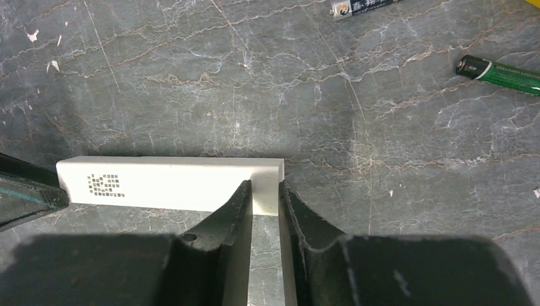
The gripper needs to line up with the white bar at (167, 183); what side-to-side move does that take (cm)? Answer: Just about 5.9 cm to the left.
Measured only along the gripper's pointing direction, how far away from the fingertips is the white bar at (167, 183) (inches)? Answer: Roughly 0.4 in.
